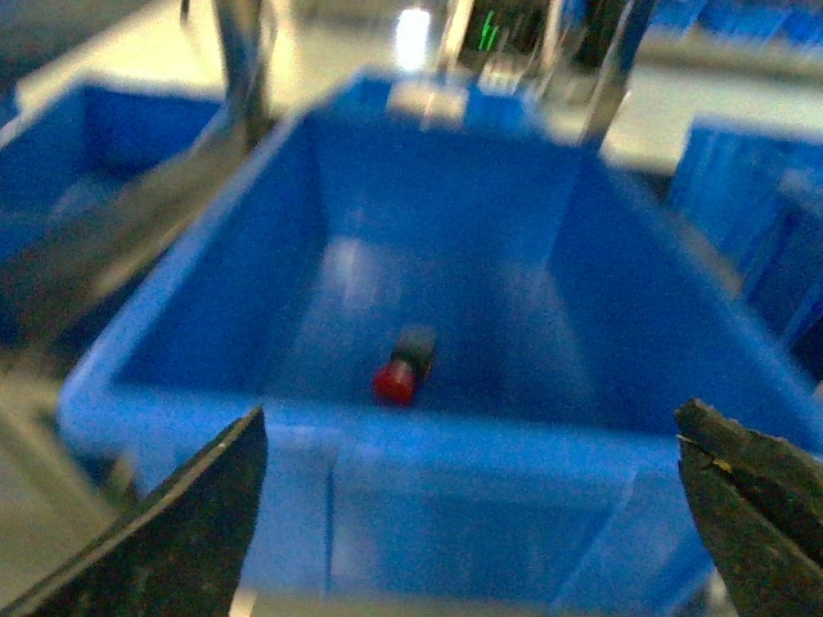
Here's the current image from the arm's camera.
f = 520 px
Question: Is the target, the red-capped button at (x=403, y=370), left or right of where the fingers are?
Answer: My answer: left.

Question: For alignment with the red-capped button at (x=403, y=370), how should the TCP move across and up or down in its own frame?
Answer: Shift 0.9 in left and 7.7 in down.

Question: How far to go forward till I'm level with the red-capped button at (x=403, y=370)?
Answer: 11.4 in along the approach axis.

